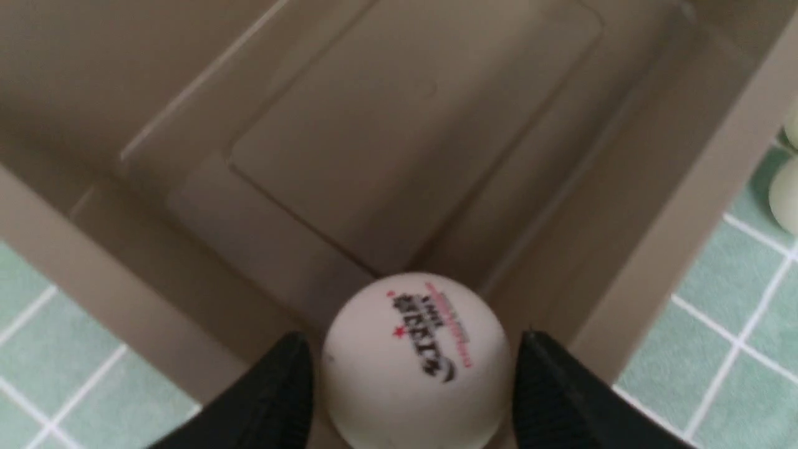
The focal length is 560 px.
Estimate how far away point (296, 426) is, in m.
0.10
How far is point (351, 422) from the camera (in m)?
0.10
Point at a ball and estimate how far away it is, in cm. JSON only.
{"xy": [416, 359], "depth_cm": 9.9}
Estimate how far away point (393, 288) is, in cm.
11.3
